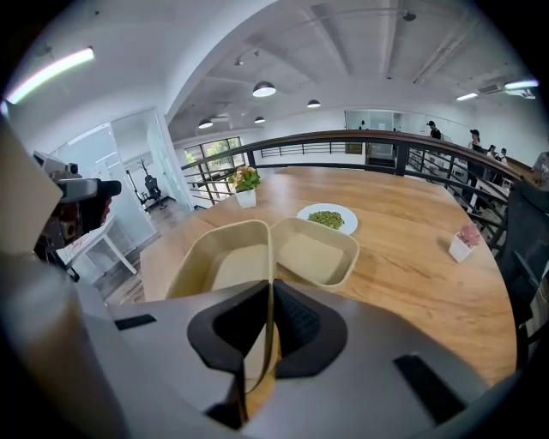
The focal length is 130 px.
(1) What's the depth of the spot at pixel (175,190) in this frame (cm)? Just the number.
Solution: 276.7
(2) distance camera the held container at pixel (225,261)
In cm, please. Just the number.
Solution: 17.0
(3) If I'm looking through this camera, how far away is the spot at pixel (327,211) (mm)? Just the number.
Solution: 353
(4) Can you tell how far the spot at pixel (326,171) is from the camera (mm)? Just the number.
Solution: 705
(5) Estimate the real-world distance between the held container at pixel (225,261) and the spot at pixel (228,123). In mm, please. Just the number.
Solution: 6312
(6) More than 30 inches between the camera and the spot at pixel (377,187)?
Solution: No.
